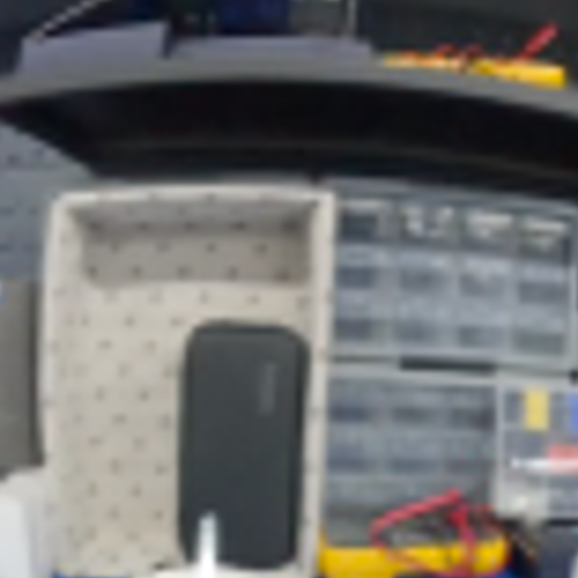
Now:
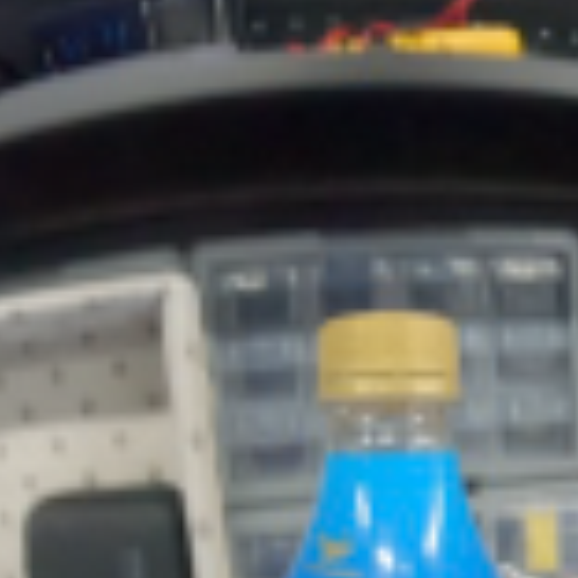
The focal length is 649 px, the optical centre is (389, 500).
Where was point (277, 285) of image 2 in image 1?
[373, 211]
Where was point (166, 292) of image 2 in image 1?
[319, 201]
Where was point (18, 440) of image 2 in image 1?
[172, 290]
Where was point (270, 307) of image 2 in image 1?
[365, 226]
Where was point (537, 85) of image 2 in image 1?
[570, 109]
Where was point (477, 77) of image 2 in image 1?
[532, 100]
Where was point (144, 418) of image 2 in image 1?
[274, 286]
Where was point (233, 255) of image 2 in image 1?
[346, 187]
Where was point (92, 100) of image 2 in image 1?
[292, 70]
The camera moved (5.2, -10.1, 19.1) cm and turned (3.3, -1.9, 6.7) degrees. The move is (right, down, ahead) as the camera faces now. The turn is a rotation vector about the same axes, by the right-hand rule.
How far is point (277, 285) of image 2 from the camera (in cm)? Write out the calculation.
Same point in image 1: (373, 211)
Lens distortion: too large to triangulate
Depth ≈ 42.8 cm
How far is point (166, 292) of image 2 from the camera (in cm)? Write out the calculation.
Same point in image 1: (319, 201)
Lens distortion: too large to triangulate
Depth ≈ 33.2 cm
